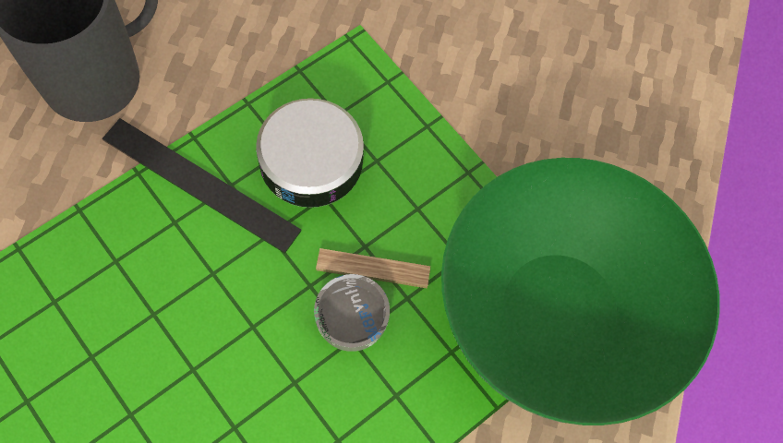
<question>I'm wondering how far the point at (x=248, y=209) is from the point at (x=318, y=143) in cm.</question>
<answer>7.8 centimetres</answer>
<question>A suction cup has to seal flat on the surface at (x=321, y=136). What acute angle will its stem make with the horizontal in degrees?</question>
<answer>90 deg</answer>
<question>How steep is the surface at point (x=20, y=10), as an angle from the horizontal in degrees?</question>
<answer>89 deg</answer>
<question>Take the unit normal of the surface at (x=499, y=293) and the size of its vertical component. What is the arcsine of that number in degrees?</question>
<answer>56 deg</answer>
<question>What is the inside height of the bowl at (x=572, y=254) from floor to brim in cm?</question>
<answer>6.4 centimetres</answer>
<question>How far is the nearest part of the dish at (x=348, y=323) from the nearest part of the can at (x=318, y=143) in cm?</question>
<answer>6.7 centimetres</answer>
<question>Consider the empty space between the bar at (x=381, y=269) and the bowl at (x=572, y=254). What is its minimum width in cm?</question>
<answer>3.7 centimetres</answer>
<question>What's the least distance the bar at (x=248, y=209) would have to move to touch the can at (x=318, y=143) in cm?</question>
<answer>1.2 centimetres</answer>
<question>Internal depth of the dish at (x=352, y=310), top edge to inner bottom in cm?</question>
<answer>1.7 centimetres</answer>
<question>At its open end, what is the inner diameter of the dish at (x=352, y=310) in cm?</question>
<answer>5.0 centimetres</answer>
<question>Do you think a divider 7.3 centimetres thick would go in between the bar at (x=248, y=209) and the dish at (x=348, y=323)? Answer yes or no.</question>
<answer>no</answer>
